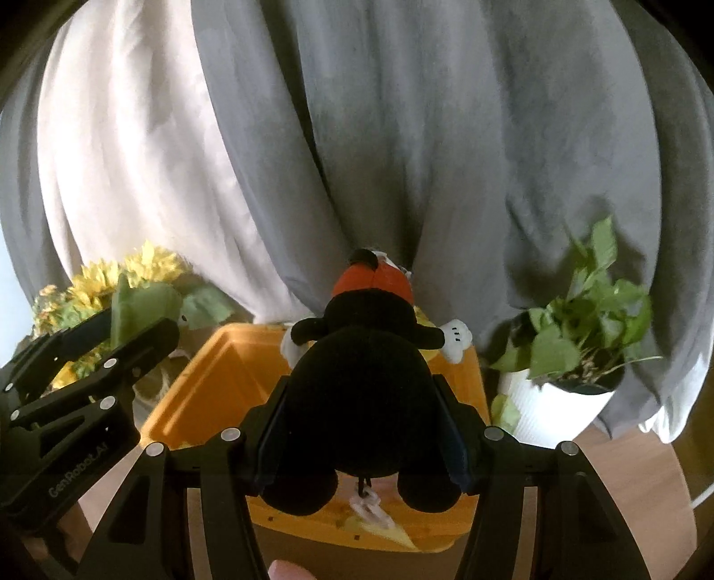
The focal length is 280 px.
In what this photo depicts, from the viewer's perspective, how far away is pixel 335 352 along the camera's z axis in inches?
3.78

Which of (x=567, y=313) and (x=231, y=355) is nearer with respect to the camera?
(x=567, y=313)

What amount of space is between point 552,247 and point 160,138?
50.7 cm

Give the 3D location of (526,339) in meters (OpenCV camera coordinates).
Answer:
(0.158, 0.031, 0.228)

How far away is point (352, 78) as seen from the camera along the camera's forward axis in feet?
0.648

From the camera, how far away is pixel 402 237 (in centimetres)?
31.3

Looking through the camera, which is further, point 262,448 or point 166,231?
point 166,231

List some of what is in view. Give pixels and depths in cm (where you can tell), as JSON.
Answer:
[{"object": "green toy", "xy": [143, 308], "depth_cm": 11.8}, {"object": "wooden table", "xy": [634, 482]}, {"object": "white pot", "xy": [556, 412], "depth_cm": 18.5}, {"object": "orange bin", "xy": [214, 370], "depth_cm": 27.5}]

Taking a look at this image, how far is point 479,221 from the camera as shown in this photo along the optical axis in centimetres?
23.4

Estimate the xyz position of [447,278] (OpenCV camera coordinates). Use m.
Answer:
(0.092, -0.031, 0.282)

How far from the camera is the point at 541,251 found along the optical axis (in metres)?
0.291

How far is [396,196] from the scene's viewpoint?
0.931 feet

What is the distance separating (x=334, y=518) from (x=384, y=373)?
114 millimetres

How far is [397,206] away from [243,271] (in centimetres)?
22.4

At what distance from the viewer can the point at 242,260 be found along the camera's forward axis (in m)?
0.358

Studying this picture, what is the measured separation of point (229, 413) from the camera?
29.2cm

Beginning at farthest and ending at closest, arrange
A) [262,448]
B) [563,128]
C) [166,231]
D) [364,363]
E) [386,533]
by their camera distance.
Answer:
[166,231] > [563,128] > [386,533] > [364,363] > [262,448]

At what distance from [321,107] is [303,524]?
42.1 centimetres
